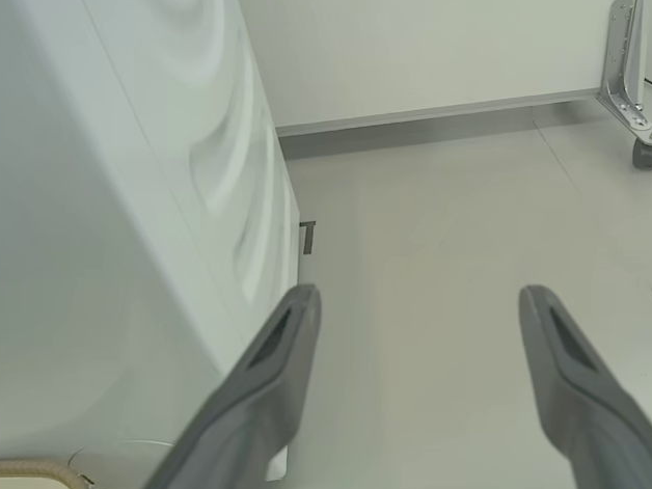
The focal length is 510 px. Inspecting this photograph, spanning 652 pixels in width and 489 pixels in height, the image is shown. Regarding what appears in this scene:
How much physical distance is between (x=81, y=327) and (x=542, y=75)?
774 millimetres

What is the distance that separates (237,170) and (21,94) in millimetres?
236

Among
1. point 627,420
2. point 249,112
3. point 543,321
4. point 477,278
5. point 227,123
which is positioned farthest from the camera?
point 477,278

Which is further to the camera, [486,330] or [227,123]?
[486,330]

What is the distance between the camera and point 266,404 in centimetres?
7.9

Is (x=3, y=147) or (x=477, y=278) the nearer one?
(x=3, y=147)

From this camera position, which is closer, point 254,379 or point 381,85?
point 254,379

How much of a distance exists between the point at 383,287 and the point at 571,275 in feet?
0.772

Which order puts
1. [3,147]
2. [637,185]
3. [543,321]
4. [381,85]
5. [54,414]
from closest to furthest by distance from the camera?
[543,321], [3,147], [54,414], [637,185], [381,85]

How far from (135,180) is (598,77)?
80.7 centimetres

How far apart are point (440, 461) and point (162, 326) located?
0.285 meters

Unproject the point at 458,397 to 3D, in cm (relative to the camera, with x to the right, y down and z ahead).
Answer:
(13.3, 15.4, 50.1)

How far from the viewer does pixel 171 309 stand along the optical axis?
0.307 metres

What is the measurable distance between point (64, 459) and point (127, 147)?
26.0 centimetres

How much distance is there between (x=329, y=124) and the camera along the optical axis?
87.0 centimetres

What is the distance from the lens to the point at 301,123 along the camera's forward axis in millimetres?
871

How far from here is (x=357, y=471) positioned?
1.521ft

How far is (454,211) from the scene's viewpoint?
2.430 feet

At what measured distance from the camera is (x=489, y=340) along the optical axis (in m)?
0.550

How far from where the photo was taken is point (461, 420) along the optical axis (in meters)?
0.480

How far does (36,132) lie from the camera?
234 millimetres

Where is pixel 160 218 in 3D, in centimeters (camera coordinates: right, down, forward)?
(-8.8, -1.4, 28.9)

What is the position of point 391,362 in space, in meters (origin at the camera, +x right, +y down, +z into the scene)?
(0.072, 0.128, 0.551)
